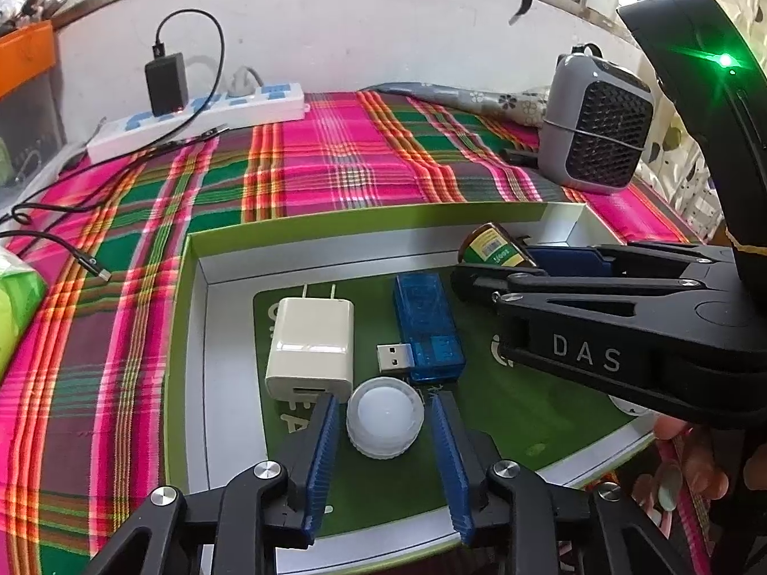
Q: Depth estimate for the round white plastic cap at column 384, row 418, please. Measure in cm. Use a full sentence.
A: Measured from the camera, the round white plastic cap at column 384, row 418 is 11.9 centimeters away.
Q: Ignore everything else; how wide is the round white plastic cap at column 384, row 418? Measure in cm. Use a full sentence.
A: The round white plastic cap at column 384, row 418 is approximately 2.7 centimeters in width.
